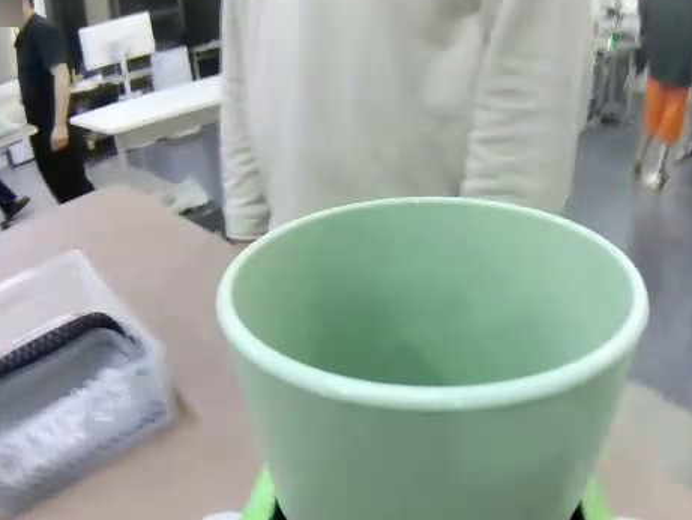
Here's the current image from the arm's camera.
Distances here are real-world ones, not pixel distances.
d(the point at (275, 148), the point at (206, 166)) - 3.52 m
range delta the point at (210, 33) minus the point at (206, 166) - 1.56 m
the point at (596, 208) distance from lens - 2.80 m
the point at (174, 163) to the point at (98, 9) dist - 2.68 m
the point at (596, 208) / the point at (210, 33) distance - 4.52 m
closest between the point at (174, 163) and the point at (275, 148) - the point at (275, 148)
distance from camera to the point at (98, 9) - 5.16 m
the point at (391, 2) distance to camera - 0.45 m
